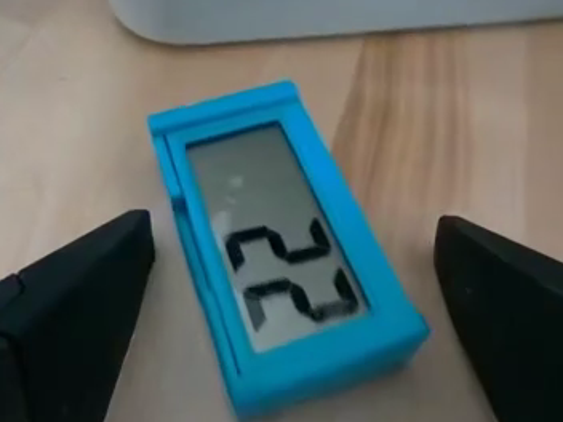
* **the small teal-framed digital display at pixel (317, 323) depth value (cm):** 8.8
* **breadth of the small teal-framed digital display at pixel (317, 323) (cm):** 3.4
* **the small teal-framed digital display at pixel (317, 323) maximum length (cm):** 6.2
